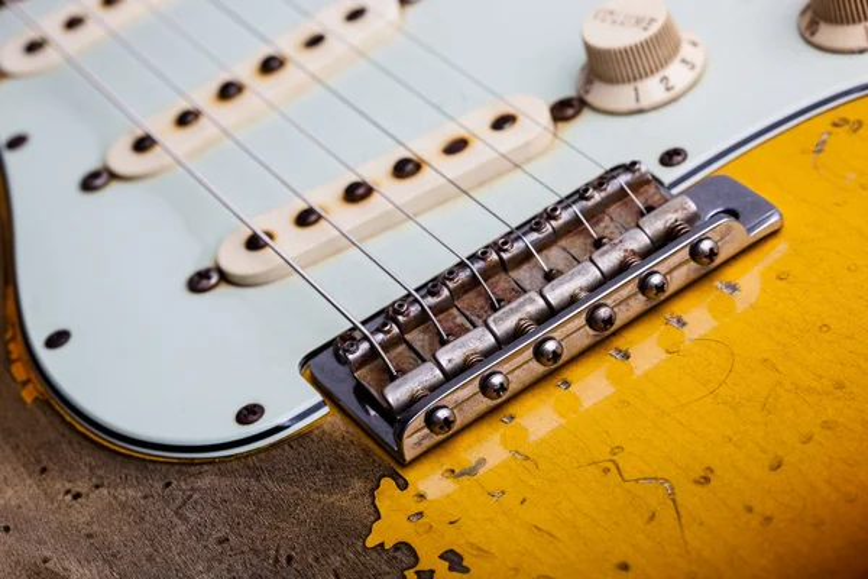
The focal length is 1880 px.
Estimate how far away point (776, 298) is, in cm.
32.0
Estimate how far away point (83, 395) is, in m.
0.35
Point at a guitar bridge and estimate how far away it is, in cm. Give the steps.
Pixel: (533, 301)
Endpoints: (342, 406), (745, 188)
Size in pixels = √((745 - 342)² + (406 - 188)²) = 458 px
Physical size ≈ 7.9 cm
Distance from the camera = focal length × physical size / size in pixels = 1880 × 7.9 / 458 = 32.4 cm
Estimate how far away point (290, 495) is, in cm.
32.1
